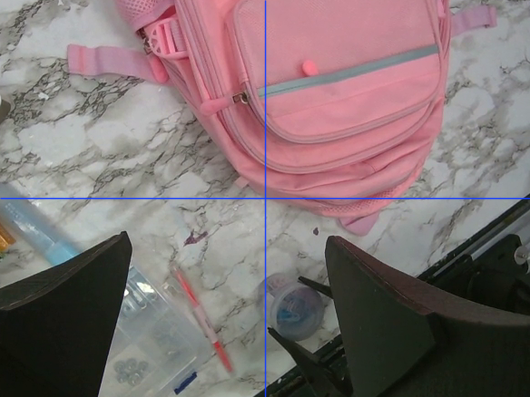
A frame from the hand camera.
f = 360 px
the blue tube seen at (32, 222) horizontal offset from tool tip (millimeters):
left: 186
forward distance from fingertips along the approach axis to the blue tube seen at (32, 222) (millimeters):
109
